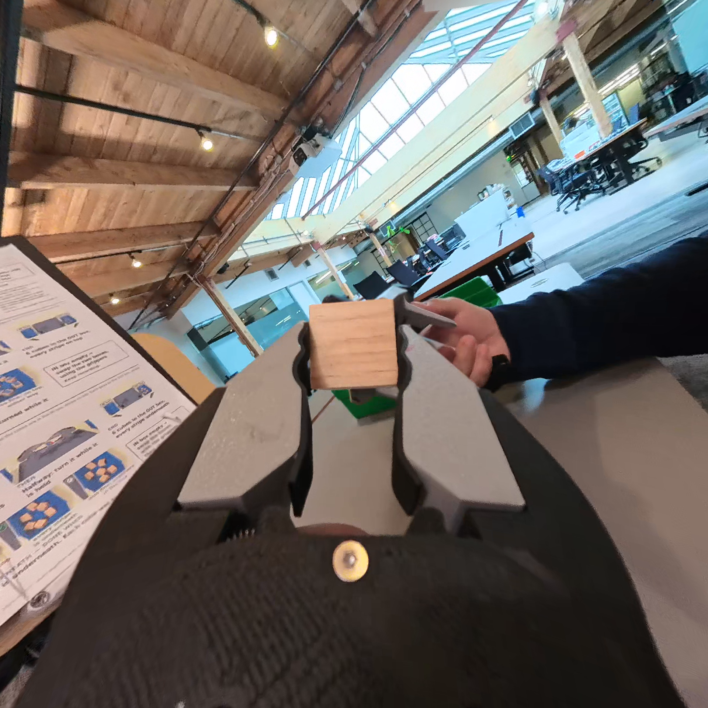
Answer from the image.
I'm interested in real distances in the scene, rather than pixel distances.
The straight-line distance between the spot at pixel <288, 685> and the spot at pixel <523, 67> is 7415 millimetres.
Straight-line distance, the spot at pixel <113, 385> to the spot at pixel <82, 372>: 39 millimetres.
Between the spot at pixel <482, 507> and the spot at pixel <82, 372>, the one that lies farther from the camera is the spot at pixel <82, 372>.
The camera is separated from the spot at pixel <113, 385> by 404 millimetres.
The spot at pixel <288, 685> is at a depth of 38 millimetres.
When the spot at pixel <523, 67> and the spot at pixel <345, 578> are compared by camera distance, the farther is the spot at pixel <523, 67>.
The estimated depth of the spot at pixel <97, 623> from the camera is 46 millimetres.
